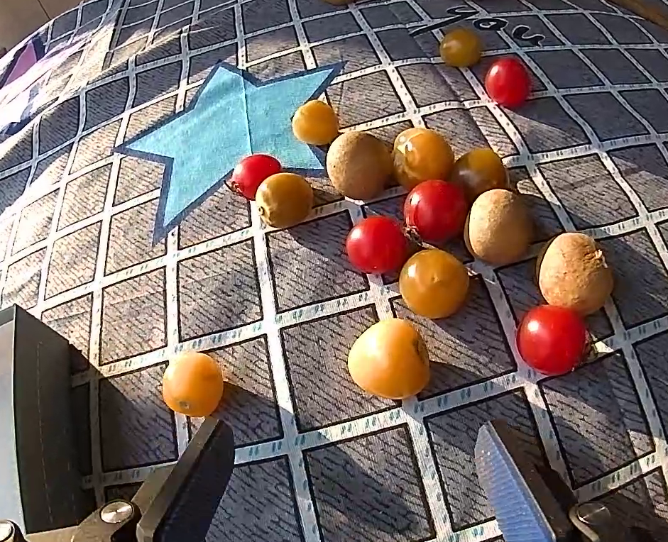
Give me the range from the camera to the point at <368, 325>. Report lengths in m. No need to be exact. Answer: 0.15 m
Which has the lower depth value, the point at <157, 297> or the grey checked cloth near <348, 536>? Answer: The grey checked cloth near <348, 536>
Can you measure the point at <408, 333> to the grey checked cloth near <348, 536> in m? No need to be exact. Answer: 0.06 m
How far away does the point at <333, 312> sit from the point where this was shot in m? No need to be exact. Answer: 0.15 m
How far from the camera would you say the point at <341, 403> is in m? No need to be exact. Answer: 0.14 m
